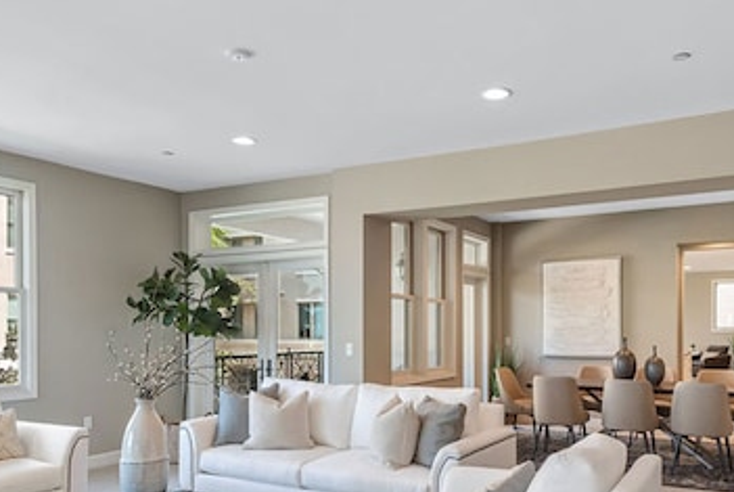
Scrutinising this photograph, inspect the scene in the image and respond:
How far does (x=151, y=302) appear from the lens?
6456 millimetres

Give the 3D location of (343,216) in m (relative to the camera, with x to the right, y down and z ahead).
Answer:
(-0.20, -0.25, 6.16)

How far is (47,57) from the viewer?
3.75m

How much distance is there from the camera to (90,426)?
6038mm

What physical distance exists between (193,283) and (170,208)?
2.76ft

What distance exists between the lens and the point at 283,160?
594 cm

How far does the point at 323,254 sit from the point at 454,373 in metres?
2.48

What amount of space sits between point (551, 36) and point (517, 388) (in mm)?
5021

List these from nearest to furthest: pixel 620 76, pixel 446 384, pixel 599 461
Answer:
pixel 599 461 < pixel 620 76 < pixel 446 384

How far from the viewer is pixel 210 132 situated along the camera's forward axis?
16.9 feet

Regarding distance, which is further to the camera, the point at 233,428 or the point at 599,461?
the point at 233,428

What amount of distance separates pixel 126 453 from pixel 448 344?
5134mm

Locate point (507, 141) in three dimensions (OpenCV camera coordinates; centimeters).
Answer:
(109, -79, 525)

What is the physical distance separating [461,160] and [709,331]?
899 centimetres

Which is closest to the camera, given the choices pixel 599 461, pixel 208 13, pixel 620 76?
pixel 599 461

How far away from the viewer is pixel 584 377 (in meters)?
7.65

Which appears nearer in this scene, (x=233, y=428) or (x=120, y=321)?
(x=233, y=428)

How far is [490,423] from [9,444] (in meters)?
3.10

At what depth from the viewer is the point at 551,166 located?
511 centimetres

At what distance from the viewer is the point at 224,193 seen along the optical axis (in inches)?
276

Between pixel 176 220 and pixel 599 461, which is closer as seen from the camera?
pixel 599 461

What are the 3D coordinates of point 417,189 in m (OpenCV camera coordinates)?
(0.43, -0.46, 5.76)

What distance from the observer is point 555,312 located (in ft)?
28.9
